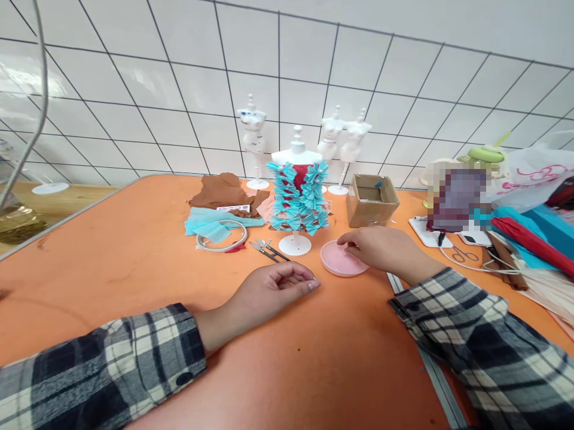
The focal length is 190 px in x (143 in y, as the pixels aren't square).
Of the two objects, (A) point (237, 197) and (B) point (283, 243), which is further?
(A) point (237, 197)

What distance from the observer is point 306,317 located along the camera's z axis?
256mm

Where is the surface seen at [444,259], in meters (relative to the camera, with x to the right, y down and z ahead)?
(0.327, 0.122, 0.336)

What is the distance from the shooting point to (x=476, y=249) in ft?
1.140

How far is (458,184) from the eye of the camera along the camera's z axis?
1.038ft

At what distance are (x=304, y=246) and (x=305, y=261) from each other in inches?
1.53

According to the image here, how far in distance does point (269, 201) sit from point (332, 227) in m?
0.205

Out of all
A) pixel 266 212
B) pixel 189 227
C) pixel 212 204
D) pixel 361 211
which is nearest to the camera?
pixel 266 212

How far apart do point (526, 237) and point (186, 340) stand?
57.5cm

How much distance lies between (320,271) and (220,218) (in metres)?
0.239

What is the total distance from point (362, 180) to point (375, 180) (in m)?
0.033

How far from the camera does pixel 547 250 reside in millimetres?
258

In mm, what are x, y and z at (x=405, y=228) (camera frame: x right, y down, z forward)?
(288, 43, 413)

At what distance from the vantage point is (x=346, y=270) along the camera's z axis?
0.312m

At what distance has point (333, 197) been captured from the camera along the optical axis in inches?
20.38

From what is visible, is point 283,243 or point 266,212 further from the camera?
point 283,243

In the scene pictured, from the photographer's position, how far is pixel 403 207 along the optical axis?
483 millimetres

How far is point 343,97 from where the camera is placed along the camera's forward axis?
1.290 feet

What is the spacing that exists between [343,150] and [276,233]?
29.7 cm

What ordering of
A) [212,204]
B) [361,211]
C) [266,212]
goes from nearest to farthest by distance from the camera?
[266,212]
[361,211]
[212,204]

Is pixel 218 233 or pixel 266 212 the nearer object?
pixel 266 212

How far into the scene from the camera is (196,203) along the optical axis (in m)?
0.464

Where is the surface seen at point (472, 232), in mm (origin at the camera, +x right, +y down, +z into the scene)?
(430, 55, 367)
